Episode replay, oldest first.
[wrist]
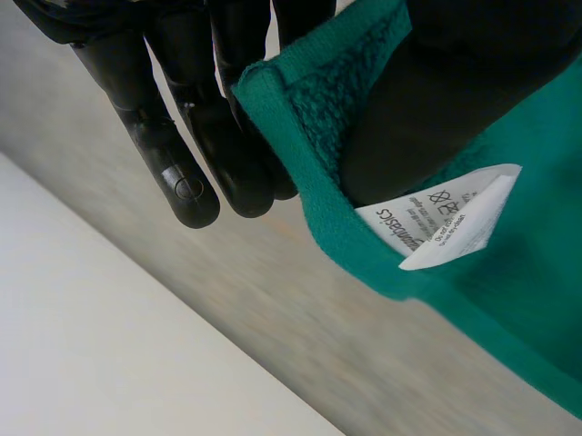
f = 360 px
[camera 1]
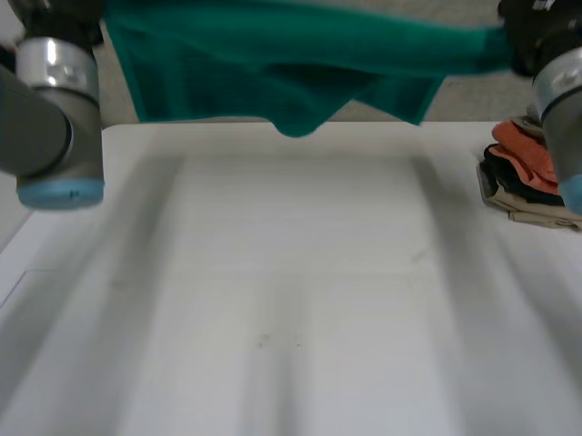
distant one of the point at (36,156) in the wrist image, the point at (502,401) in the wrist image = the point at (36,156) in the wrist image
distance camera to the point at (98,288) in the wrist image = 64.5 cm
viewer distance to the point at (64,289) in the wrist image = 62.1 cm
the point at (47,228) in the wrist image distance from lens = 70.8 cm
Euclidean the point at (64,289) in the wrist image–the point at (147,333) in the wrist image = 16.8 cm
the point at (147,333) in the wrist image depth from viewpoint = 61.0 cm
